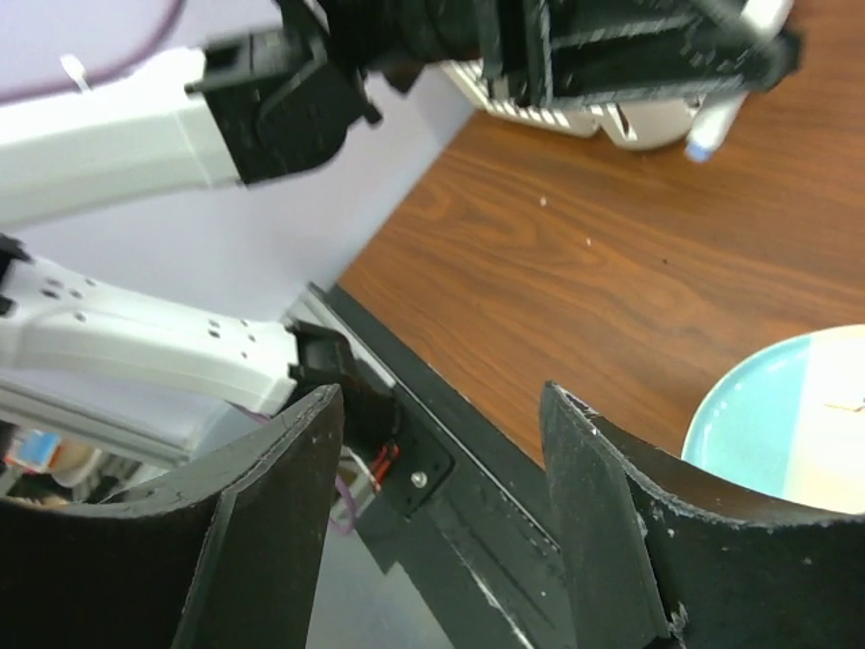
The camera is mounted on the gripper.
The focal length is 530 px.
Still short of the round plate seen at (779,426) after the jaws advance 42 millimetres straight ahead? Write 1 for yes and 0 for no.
1
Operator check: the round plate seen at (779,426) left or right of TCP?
Right.
